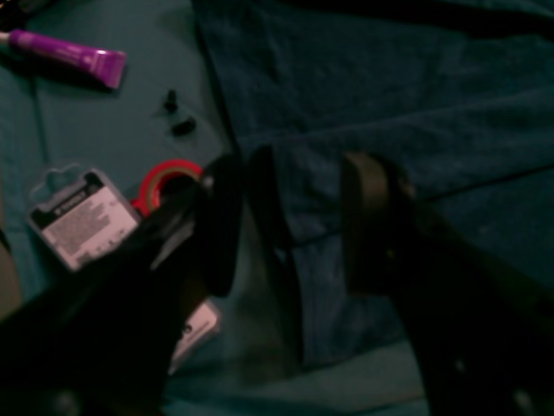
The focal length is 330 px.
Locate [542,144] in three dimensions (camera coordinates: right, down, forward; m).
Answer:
(0.192, -0.046, 0.220)

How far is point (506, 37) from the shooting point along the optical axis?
231mm

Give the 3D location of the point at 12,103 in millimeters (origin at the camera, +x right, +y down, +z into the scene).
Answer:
(-178, -71, 233)

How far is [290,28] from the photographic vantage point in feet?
0.77

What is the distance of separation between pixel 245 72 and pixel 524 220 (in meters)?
0.22

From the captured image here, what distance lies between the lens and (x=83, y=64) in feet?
0.73

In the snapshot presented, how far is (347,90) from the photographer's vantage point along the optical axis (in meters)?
0.23

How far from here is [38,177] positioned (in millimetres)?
225

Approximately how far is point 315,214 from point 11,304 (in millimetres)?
204

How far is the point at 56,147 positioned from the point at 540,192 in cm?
33.7

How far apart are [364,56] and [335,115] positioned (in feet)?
0.16

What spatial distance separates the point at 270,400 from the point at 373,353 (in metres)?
0.07

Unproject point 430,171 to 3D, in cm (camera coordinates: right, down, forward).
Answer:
(10.6, -2.5, 21.8)

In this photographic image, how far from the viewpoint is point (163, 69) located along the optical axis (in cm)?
23.5

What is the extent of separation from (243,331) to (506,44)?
0.920 feet

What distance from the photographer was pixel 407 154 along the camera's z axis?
0.713 ft

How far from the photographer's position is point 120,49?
0.776ft

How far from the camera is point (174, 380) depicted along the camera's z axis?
211 millimetres
